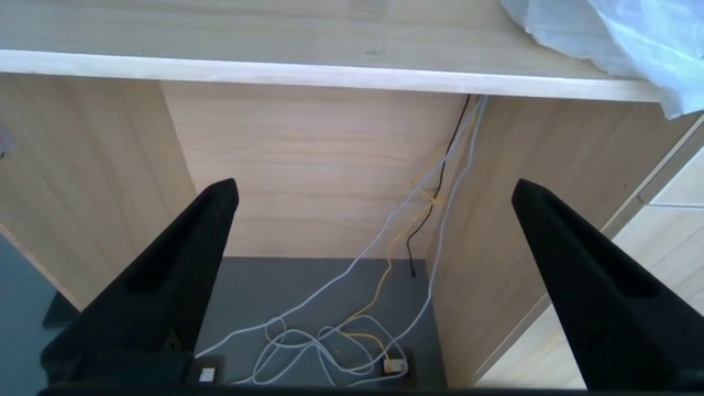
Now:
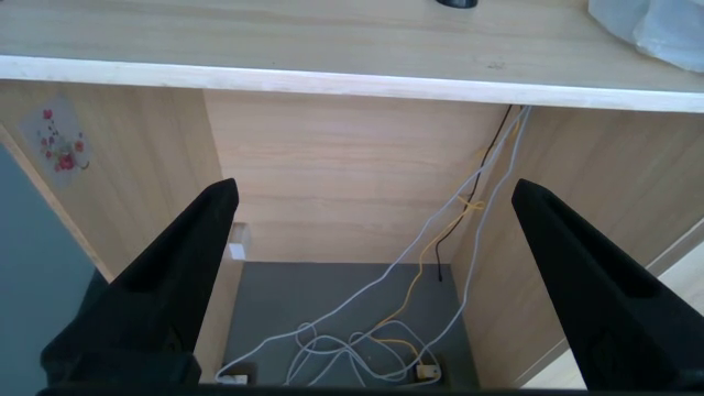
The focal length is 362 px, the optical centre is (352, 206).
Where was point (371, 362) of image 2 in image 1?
[338, 356]
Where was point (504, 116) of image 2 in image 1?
[463, 106]
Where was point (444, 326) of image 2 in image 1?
[415, 320]
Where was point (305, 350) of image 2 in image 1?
[273, 344]
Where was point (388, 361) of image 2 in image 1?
[356, 355]
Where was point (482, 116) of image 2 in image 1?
[441, 107]
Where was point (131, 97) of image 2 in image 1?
[65, 88]
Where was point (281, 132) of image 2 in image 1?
[240, 126]
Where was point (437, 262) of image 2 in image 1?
[408, 257]
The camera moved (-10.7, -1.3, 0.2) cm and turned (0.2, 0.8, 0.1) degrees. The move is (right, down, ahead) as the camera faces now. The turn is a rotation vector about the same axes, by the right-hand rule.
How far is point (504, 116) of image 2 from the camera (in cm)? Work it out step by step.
Match in image 1: (463, 106)
Lens distortion: small
Without the rotation = (463, 106) rotated by (-0.2, -0.8, -0.1) degrees = (457, 108)
Disparity in x = 457 − 504 = -47 px
Pixels from centre = 457 − 352 = 105 px
Depth = (focal length × move right − pixels from centre × move ahead) ÷ disparity = (362 × (-10.7) − 105 × 0.2) ÷ (-47) = (-3873.4 − 21) ÷ (-47) = -3894.4 ÷ (-47) = 82.9 cm
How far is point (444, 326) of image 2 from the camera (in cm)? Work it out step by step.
Match in image 1: (415, 320)
Lens distortion: small
Without the rotation = (415, 320) rotated by (-0.2, -0.8, -0.1) degrees = (410, 321)
Disparity in x = 410 − 444 = -34 px
Pixels from centre = 410 − 352 = 58 px
Depth = (focal length × move right − pixels from centre × move ahead) ÷ disparity = (362 × (-10.7) − 58 × 0.2) ÷ (-34) = (-3873.4 − 11.6) ÷ (-34) = -3885 ÷ (-34) = 114.3 cm
